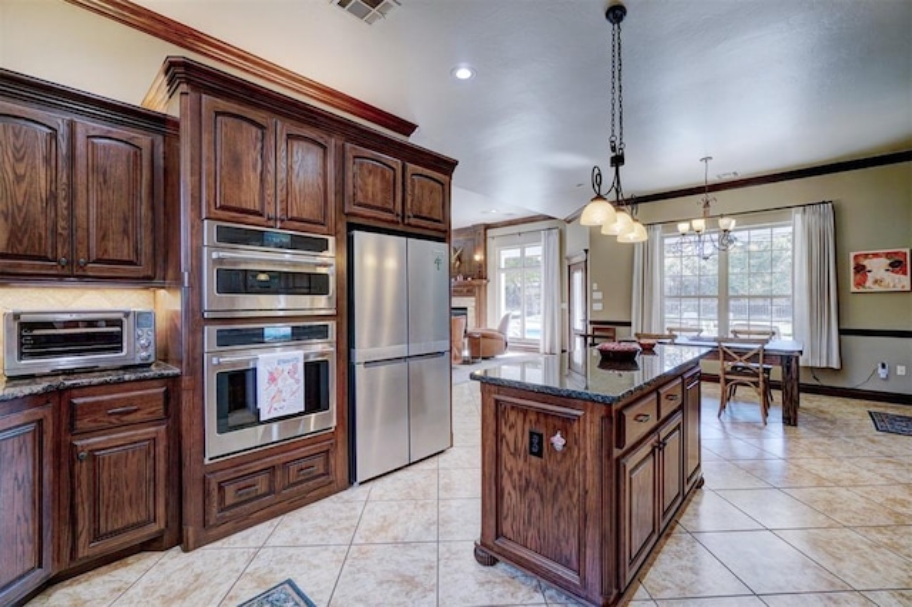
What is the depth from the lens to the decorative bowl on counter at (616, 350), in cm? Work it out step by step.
Edge pixels: (597, 349), (641, 349)
Physical span across the view ≈ 25.9 cm
Span in pixels = 641 − 597 = 44 px
Focal length ≈ 420 px
Depth = focal length × physical span / span in pixels = 420 × 25.9 / 44 = 247.2 cm
